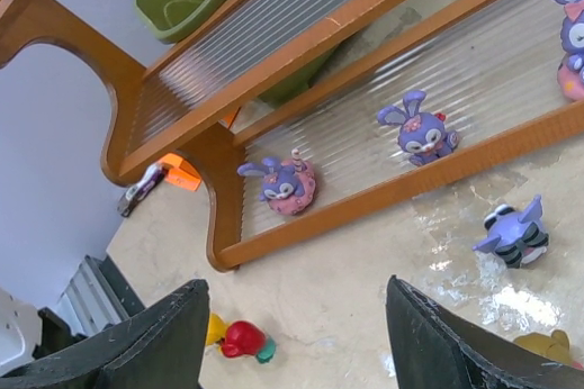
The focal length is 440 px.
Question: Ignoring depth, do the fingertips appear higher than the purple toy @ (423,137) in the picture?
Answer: no

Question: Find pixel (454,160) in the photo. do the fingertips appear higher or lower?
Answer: lower

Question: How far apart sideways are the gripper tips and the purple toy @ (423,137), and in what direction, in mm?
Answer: 98 millimetres to the right

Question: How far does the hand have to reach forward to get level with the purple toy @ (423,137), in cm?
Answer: 19.7 centimetres

